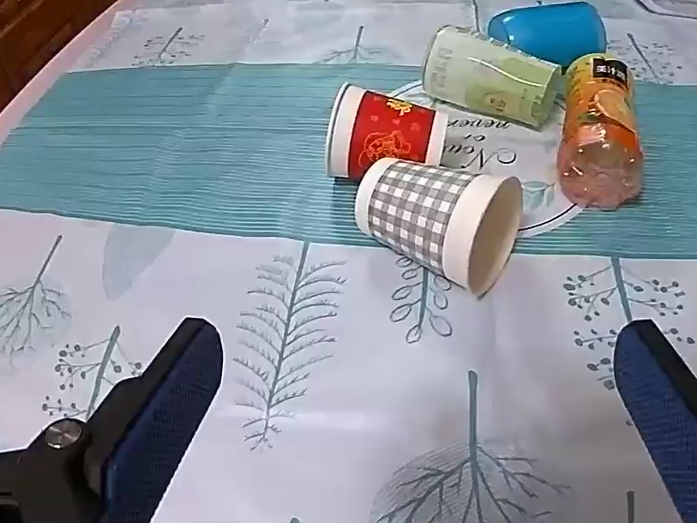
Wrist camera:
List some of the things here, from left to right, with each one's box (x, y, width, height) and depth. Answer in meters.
- red paper cup: [326, 84, 122, 94], 0.349 m
- checkered paper cup: [355, 158, 167, 139], 0.279 m
- light green paper cup: [422, 26, 138, 103], 0.416 m
- blue cup: [487, 2, 119, 66], 0.464 m
- orange juice bottle: [556, 54, 87, 155], 0.340 m

